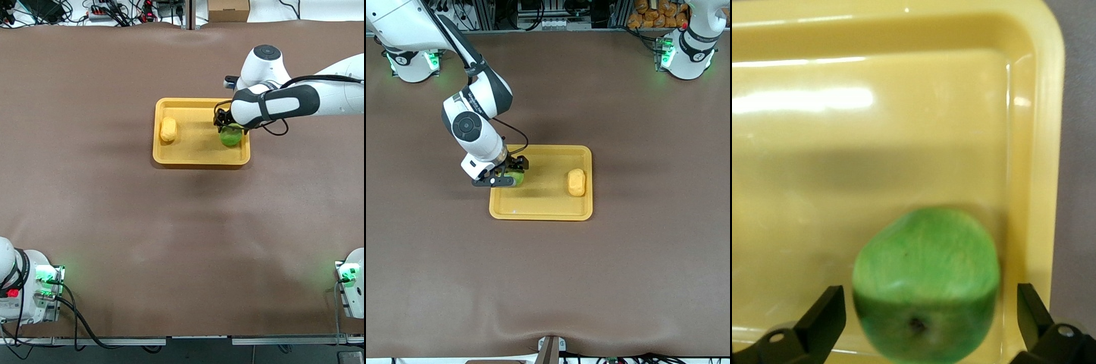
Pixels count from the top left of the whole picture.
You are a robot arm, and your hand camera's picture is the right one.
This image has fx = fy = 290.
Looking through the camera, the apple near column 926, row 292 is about 5 in away.
